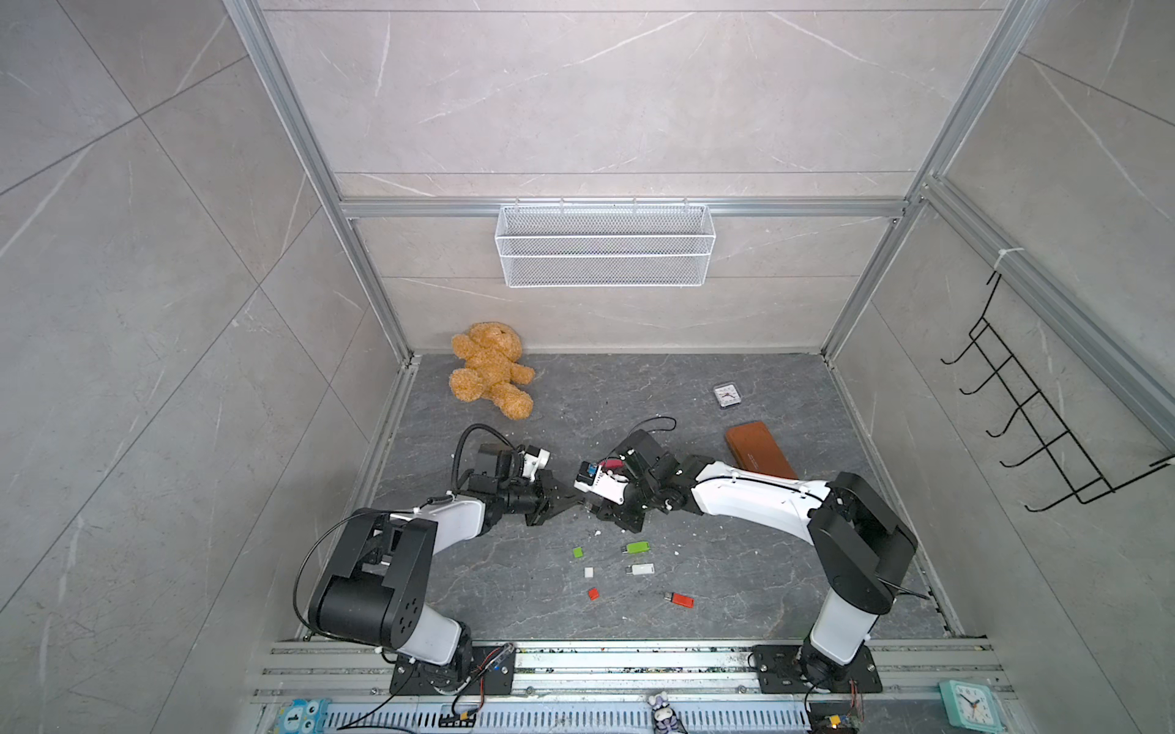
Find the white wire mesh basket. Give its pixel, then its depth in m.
(529, 253), 0.954 m
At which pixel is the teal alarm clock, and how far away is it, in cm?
(970, 708), 70.2 cm
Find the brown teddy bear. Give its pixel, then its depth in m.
(491, 351), 1.113 m
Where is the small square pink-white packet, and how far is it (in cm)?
(727, 394), 111.2 cm
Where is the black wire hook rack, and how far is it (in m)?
(1085, 484), 0.592 m
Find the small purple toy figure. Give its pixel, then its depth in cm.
(664, 720), 68.3 cm
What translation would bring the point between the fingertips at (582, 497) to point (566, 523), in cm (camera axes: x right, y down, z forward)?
-3.6, 6.7, 5.2
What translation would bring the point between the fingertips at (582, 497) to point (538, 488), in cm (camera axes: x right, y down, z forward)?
-7.9, -3.1, -5.9
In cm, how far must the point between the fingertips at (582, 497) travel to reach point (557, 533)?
10.4
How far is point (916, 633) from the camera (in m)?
0.79
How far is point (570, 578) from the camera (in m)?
0.85
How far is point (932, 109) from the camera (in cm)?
80.9
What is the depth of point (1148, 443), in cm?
55.6
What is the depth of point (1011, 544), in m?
0.73
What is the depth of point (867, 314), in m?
1.12
